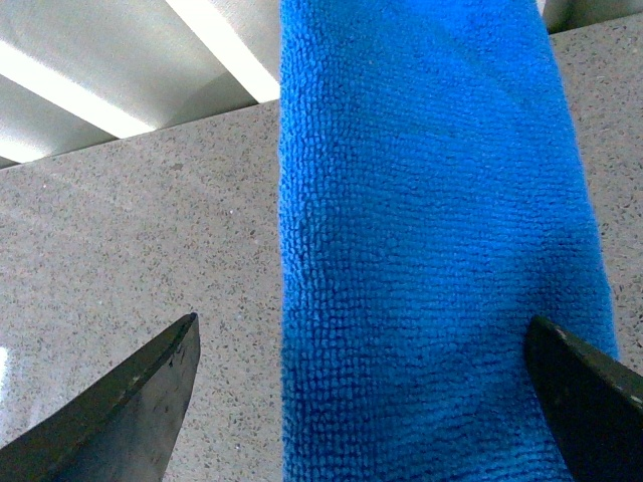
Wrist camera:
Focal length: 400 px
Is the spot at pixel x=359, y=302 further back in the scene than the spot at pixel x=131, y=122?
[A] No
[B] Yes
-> [A]
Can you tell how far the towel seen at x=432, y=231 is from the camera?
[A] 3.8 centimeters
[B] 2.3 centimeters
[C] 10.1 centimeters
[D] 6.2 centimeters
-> [C]
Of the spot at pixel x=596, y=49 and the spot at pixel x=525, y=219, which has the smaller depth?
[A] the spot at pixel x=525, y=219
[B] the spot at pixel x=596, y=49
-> [A]
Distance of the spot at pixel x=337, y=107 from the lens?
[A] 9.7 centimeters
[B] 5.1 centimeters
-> [A]
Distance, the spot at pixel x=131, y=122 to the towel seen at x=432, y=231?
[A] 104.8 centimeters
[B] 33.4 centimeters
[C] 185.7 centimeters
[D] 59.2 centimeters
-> [B]
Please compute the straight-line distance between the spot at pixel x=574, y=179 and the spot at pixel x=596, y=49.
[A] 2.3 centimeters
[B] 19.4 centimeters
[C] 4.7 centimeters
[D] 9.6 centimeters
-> [B]
